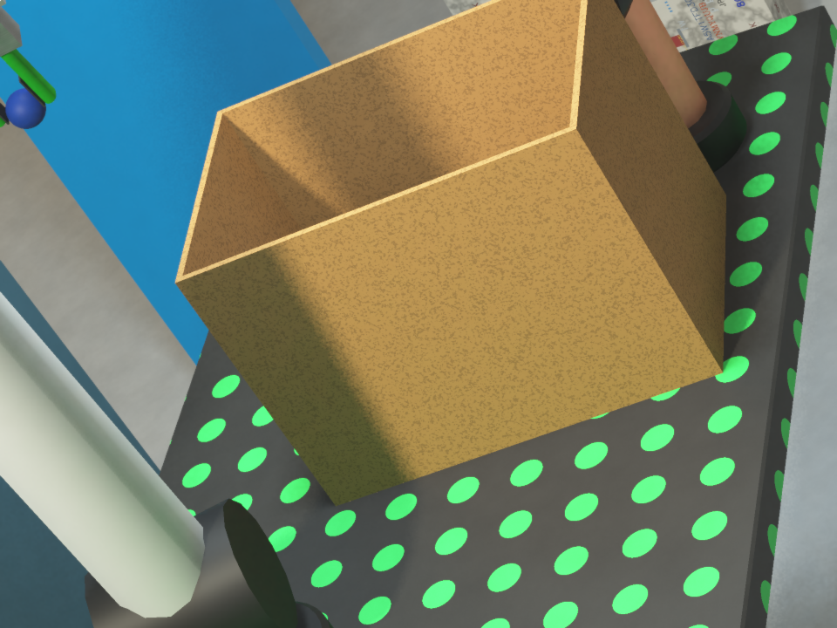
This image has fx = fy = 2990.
Q1. How far into the scene is the ball at <24, 110>, counting from the camera? Report lengths in m. Digits only.
A1. 2.09

Q2. Which one is more in the foreground, pixel <661, 23> or pixel <415, 16>?
A2. pixel <661, 23>

Q3. Which is at less depth: pixel <104, 93> or pixel <261, 435>?
A3. pixel <261, 435>

Q4. Estimate how far from the lens pixel <333, 293> is. Report lengths in m. Digits only.
A4. 2.00

Q5. Pixel <751, 129> is how far from the camera? Report lengths in m. Digits only.
A5. 2.21

Q6. Give the depth of pixel <420, 353> relative to the camera. Report lengths in m. Digits only.
A6. 2.02

Q7. In three-dimensional space, how far apart are pixel <415, 16> and the ball at <24, 110>? Report lengths in m. Digits only.
A7. 2.60

